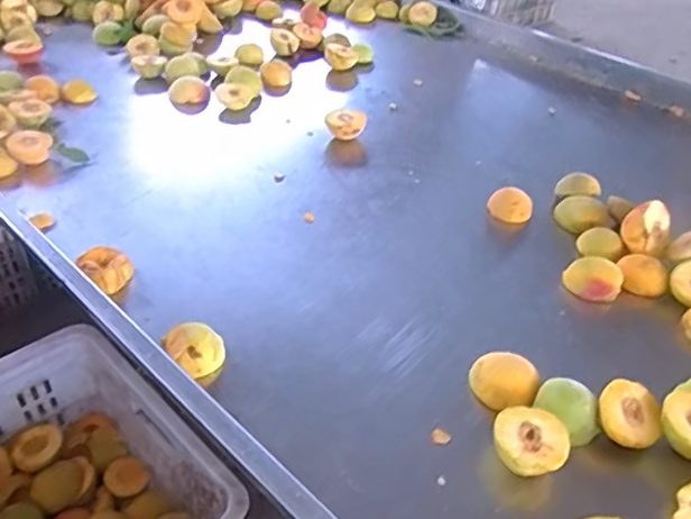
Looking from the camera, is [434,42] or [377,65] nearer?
[377,65]

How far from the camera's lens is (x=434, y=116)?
1070mm

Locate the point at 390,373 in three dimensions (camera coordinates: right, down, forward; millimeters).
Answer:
(46, 115, 634)

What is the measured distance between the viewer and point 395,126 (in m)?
1.03

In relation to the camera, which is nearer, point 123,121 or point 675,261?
point 675,261

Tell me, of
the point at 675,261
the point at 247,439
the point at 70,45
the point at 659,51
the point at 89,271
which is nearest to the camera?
the point at 247,439

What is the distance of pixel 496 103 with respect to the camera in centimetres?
111.5

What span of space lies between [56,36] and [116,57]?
0.18m

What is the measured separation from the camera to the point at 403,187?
0.90 meters

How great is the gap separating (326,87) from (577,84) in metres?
0.49

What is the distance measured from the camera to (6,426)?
79.0 centimetres

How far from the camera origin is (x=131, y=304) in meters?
0.69

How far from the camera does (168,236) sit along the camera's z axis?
2.542 ft

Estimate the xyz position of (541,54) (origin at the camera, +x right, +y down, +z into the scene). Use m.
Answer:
(0.399, -0.417, 1.278)

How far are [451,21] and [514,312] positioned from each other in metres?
0.88

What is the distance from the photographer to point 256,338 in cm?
64.9

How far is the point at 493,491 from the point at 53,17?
1.23 m

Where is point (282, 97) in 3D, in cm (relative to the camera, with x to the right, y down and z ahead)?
(-11.1, -28.4, 109.7)

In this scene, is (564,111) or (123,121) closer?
(123,121)

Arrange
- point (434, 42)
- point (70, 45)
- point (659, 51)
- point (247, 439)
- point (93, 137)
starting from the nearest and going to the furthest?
point (247, 439) < point (93, 137) < point (70, 45) < point (434, 42) < point (659, 51)

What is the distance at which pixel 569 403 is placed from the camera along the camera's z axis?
1.887ft

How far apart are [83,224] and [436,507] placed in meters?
0.55

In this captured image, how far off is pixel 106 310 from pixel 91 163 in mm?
357
